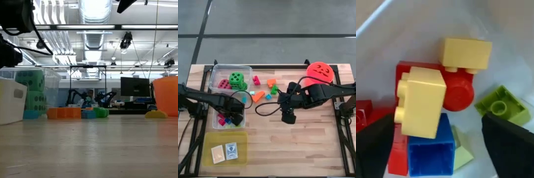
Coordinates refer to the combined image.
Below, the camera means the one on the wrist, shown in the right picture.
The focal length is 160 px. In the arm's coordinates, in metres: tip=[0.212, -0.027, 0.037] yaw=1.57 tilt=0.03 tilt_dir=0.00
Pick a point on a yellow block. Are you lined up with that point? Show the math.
Yellow block: at (420, 103)
Where the gripper would land: (437, 118)
Gap right in the picture ≈ -0.012 m
Gap up in the picture ≈ 0.018 m
Picture right, in the arm's axes = (cos(yaw), sin(yaw)) = (cos(1.57), sin(1.57)) = (0.001, 1.000)
Picture up, in the arm's axes = (-sin(yaw), cos(yaw)) = (-1.000, 0.001)
Move = gap right * picture right + gap up * picture up = -0.012 * (0.001, 1.000) + 0.018 * (-1.000, 0.001) = (-0.018, -0.012) m
Goal = tip + move = (0.212, -0.027) + (-0.018, -0.012) = (0.194, -0.039) m
Distance to move = sqrt((-0.018)^2 + (-0.012)^2) = 0.022 m
Lined up (within 0.02 m)? 0.022 >= 0.02, so no
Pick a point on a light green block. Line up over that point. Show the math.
Light green block: at (504, 104)
Where the gripper would land: (437, 118)
Gap right in the picture ≈ 0.057 m
Gap up in the picture ≈ -0.003 m
Picture right, in the arm's axes = (cos(yaw), sin(yaw)) = (cos(1.57), sin(1.57)) = (0.001, 1.000)
Picture up, in the arm's axes = (-sin(yaw), cos(yaw)) = (-1.000, 0.001)
Move = gap right * picture right + gap up * picture up = 0.057 * (0.001, 1.000) + (-0.003) * (-1.000, 0.001) = (0.003, 0.057) m
Goal = tip + move = (0.212, -0.027) + (0.003, 0.057) = (0.215, 0.030) m
Distance to move = sqrt(0.003^2 + 0.057^2) = 0.057 m
Lined up before moving (within 0.02 m)? 0.057 >= 0.02, so no
